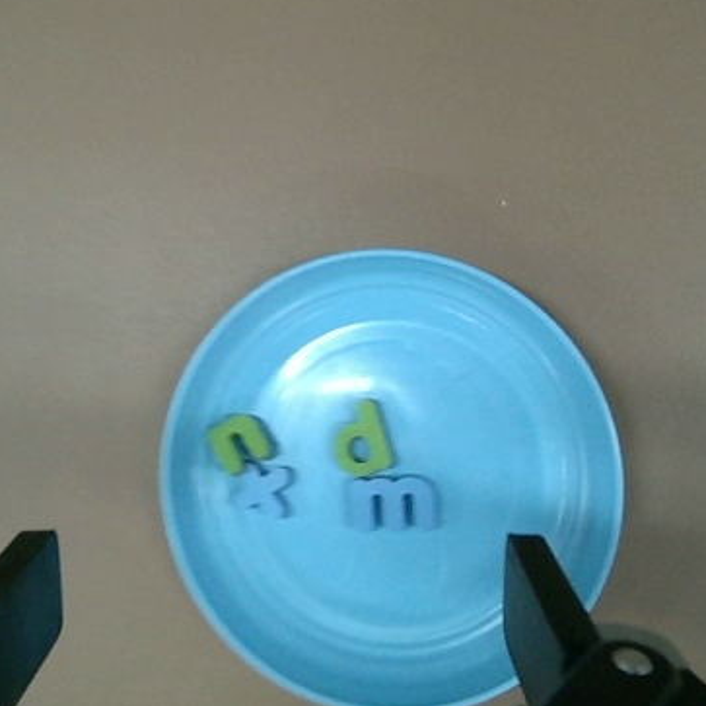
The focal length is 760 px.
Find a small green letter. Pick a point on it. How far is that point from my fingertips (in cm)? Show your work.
Where the fingertips would meet: pixel (281, 575), depth ≈ 16.4 cm
Small green letter: pixel (364, 461), depth ≈ 34.2 cm
Forward = object depth − fingertip depth = 34.2 − 16.4 = 17.8 cm
Right of the fingertips ≈ 2.6 cm
Down from the fingertips ≈ 1.5 cm
Total distance = √(forward² + right² + down²) = √(17.8² + 2.6² + 1.5²) = 18.1 cm
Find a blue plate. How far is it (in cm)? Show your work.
Position in the image: (347, 568)
Opposite edges: (227, 641), (549, 320)
Size in pixels = √((549 − 227)² + (641 − 320)²) = 455 px
Real size ≈ 19.7 cm
Depth = focal length × real size / size in pixels = 760 × 19.7 / 455 = 32.9 cm
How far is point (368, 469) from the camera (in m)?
0.339
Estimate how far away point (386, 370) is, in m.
0.344
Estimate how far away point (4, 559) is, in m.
0.134
